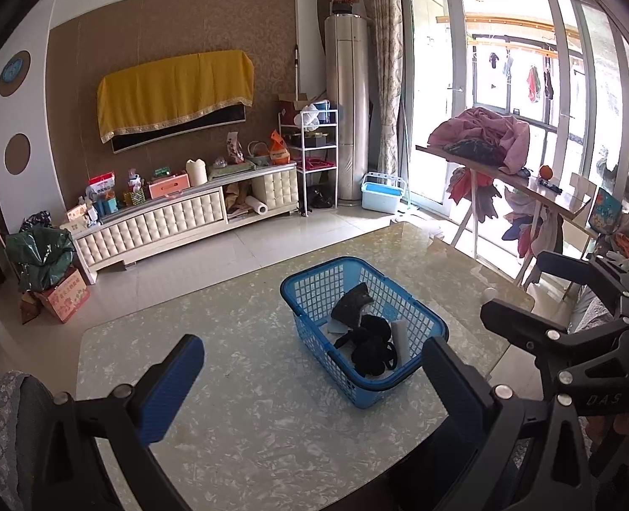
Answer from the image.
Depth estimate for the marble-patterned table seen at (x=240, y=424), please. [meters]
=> 0.347
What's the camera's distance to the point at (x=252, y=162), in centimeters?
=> 174.3
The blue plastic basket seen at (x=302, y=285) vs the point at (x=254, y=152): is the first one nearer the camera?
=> Yes
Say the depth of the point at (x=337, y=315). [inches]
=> 18.1
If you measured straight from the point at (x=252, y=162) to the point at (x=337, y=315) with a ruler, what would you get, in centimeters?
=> 158.3
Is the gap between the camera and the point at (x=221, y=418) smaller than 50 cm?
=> Yes
